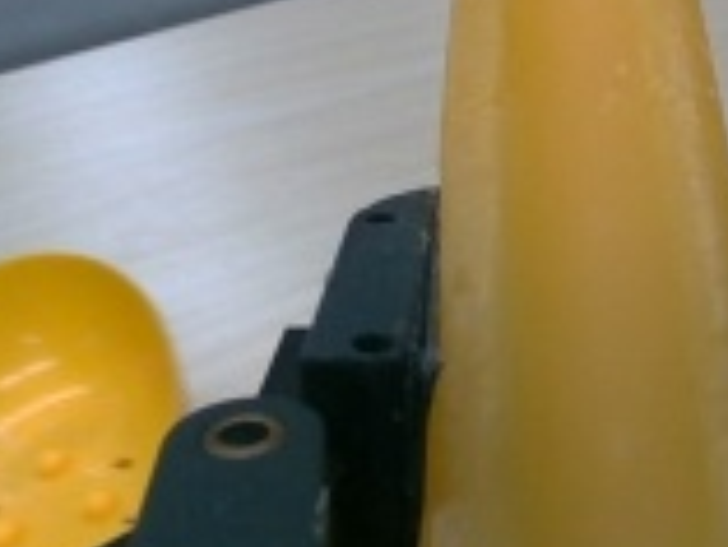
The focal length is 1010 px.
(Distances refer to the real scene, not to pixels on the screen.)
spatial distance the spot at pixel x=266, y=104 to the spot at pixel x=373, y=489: 15.4 in
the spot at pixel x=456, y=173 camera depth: 3.7 in
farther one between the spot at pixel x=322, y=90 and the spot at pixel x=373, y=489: The spot at pixel x=322, y=90
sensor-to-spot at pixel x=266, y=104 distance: 17.9 in
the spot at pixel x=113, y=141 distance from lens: 17.4 in
